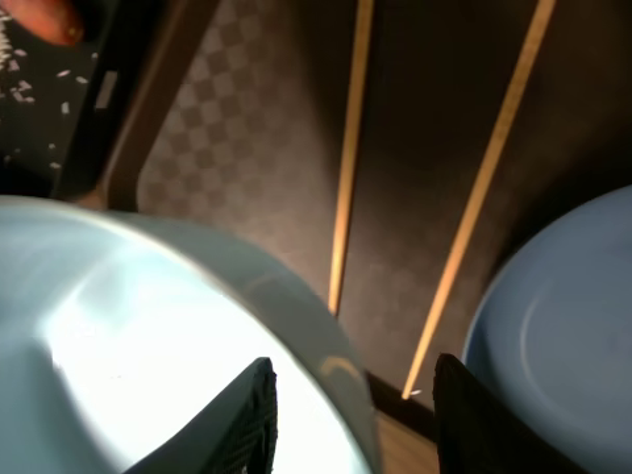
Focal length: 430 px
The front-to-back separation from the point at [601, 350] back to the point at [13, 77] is 37mm.
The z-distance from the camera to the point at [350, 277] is 261mm.
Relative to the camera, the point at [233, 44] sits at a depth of 245mm.
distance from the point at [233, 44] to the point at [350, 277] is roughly 151mm
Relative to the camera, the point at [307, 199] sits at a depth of 256mm.
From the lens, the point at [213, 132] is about 259mm away.
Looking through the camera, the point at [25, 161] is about 287mm away.
